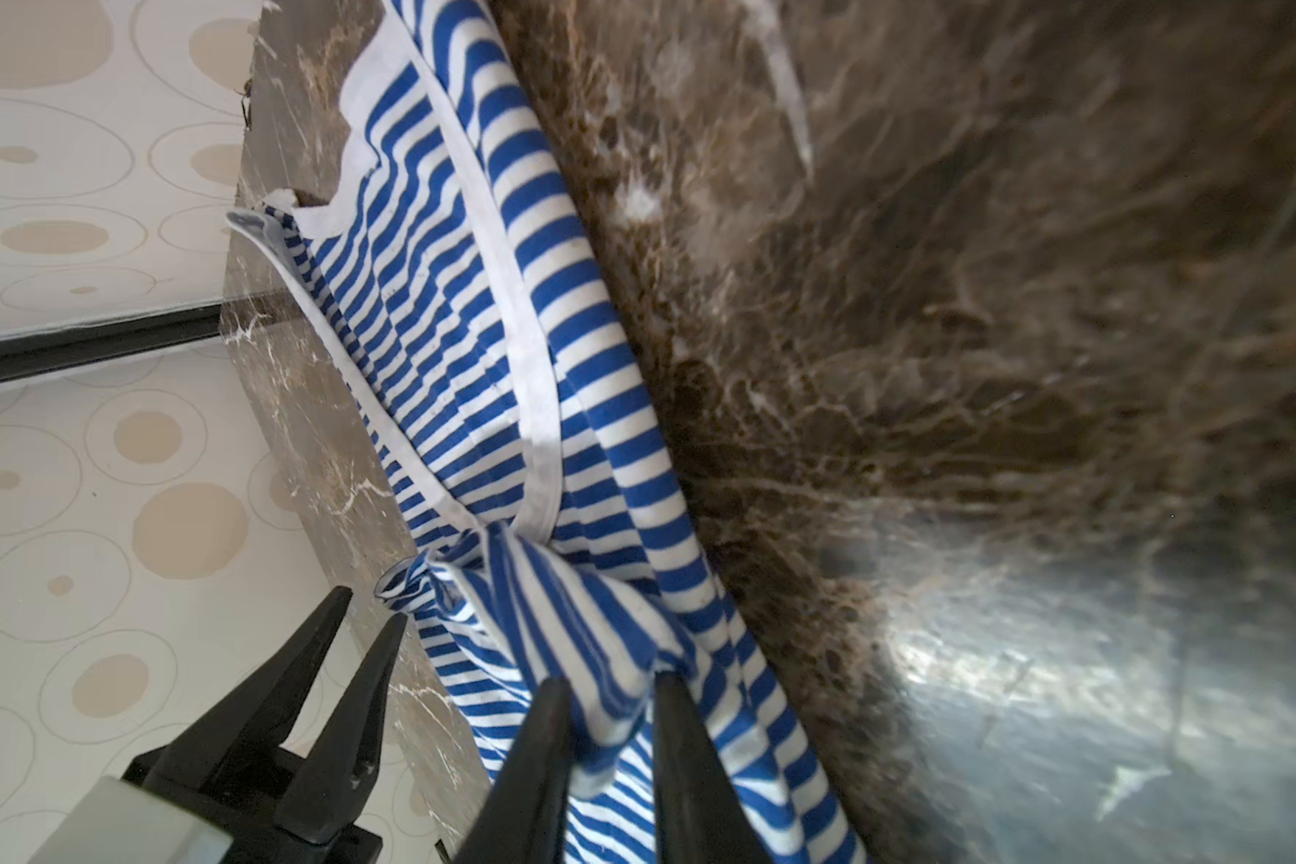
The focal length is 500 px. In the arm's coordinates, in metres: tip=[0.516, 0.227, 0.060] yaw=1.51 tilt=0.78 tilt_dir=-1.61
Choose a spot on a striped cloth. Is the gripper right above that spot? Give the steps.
Striped cloth: at (443, 279)
Where the gripper would land: (624, 691)
Offset right in the picture ≈ -0.109 m
Offset up in the picture ≈ 0.051 m
Picture right, in the arm's axes = (cos(yaw), sin(yaw)) = (cos(1.51), sin(1.51)) = (0.061, 0.998)
Picture up, in the arm's axes = (-sin(yaw), cos(yaw)) = (-0.998, 0.061)
Move = offset right · picture right + offset up · picture up = -0.109 · (0.061, 0.998) + 0.051 · (-0.998, 0.061) = (-0.058, -0.106) m
Target = tip + move = (0.516, 0.227) + (-0.058, -0.106) = (0.458, 0.121) m
Distance to move = √((-0.058)² + (-0.106)²) = 0.121 m
Lined up (within 0.02 m)? 0.121 ≥ 0.02, so no
